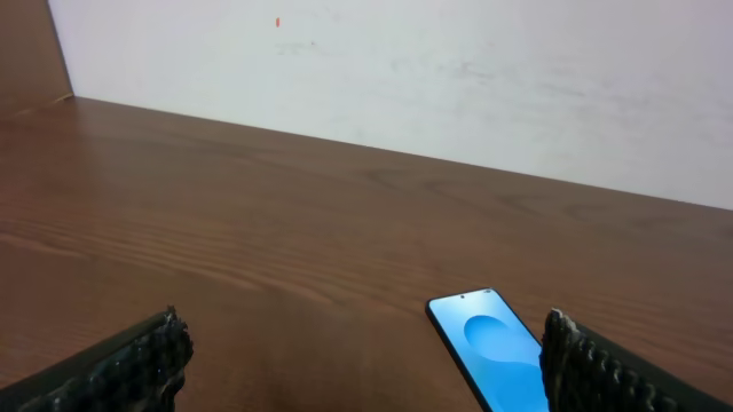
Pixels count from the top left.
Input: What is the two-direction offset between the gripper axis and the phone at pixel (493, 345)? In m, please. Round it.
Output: Right: 0.10 m, down: 0.16 m
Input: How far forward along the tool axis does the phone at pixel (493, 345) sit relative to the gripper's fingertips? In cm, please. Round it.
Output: 15 cm
